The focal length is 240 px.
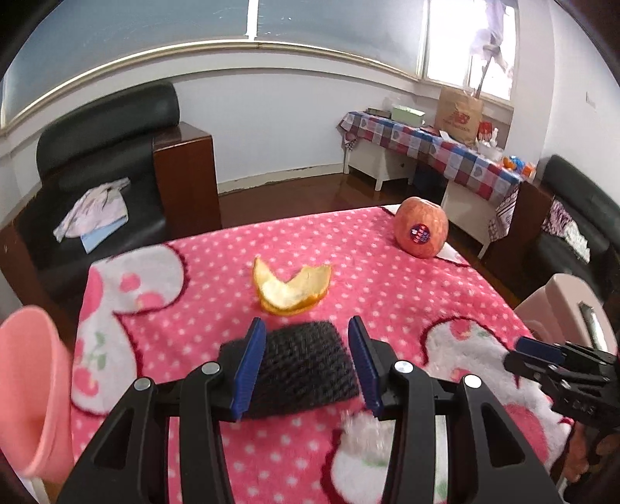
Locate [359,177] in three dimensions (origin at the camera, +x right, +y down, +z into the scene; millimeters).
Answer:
(415, -702, 1834)

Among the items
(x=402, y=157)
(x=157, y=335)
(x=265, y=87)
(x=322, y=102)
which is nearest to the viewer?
(x=157, y=335)

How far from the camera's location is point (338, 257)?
0.939 feet

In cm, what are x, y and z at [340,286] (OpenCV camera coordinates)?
(3.5, 2.5, 25.3)

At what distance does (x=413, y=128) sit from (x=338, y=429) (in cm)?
158.9

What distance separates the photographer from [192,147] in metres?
0.55

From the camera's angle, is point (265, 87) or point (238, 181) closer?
point (265, 87)

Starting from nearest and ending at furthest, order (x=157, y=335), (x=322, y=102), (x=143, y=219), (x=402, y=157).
(x=157, y=335) < (x=143, y=219) < (x=322, y=102) < (x=402, y=157)

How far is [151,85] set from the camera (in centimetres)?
72.1

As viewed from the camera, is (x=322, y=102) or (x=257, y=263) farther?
(x=322, y=102)

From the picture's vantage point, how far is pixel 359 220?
0.34m

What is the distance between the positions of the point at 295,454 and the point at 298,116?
1671 millimetres

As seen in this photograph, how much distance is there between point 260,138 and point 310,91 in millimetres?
476

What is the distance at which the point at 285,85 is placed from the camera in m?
1.18

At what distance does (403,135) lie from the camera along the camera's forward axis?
123.4 centimetres

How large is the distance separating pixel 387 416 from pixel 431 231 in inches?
9.94

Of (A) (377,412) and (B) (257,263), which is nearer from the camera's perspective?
(A) (377,412)

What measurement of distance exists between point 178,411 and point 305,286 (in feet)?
0.59

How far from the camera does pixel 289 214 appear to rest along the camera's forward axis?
4.355ft

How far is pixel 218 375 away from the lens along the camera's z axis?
0.238ft

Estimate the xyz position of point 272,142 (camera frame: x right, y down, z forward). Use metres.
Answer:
(-0.233, -0.789, 1.414)

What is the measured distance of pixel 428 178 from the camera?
5.535 feet

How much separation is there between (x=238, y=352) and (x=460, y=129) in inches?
67.00
